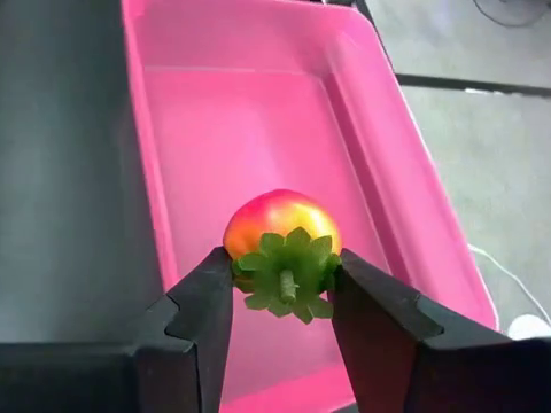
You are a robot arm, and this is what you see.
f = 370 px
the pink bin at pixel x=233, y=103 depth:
11.5 in
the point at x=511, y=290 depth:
60.6 in
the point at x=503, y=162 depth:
72.6 in
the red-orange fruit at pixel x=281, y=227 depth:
3.7 in
